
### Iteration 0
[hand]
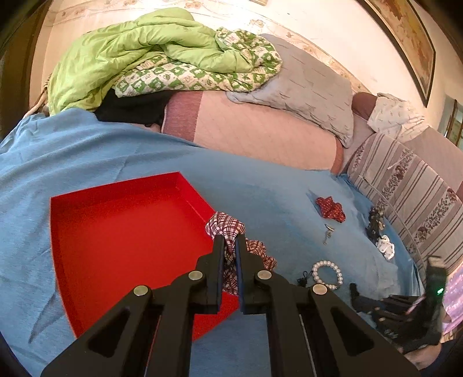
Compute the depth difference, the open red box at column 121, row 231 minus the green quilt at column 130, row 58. -16.2 cm
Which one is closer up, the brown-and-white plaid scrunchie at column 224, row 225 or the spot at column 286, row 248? the brown-and-white plaid scrunchie at column 224, row 225
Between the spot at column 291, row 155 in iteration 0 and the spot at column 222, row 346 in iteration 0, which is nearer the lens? the spot at column 222, row 346 in iteration 0

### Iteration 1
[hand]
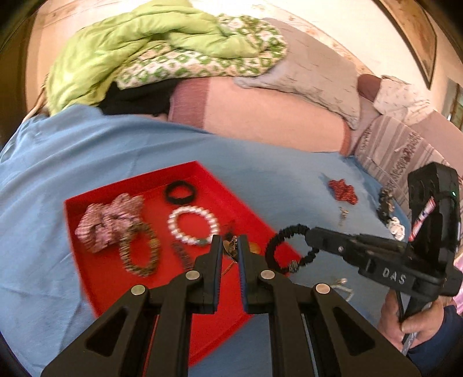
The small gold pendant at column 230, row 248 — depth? 13.2 cm

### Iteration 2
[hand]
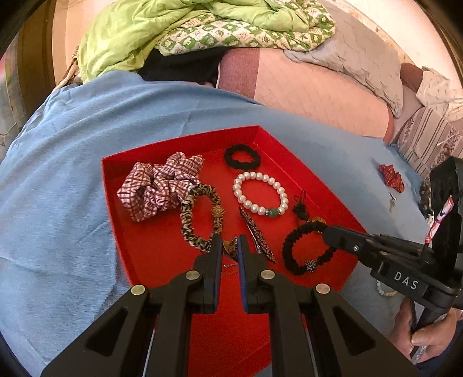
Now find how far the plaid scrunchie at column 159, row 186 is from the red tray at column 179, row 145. 8.0 cm
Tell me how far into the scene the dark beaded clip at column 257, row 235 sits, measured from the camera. 17.2 cm
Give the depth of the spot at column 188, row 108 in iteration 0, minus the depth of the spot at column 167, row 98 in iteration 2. 16.6 cm
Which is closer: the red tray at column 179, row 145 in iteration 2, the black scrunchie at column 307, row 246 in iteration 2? the black scrunchie
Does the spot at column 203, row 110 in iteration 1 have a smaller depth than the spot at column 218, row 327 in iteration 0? no
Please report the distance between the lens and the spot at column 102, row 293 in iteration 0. 13.6 cm
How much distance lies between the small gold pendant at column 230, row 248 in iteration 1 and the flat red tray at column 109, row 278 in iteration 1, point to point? 14.8 cm
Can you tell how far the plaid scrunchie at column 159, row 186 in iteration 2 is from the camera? 15.6 cm
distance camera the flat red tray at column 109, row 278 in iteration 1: 15.0 cm
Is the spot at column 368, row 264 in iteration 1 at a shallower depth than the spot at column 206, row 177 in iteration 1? yes
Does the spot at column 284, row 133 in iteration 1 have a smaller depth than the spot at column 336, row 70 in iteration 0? yes
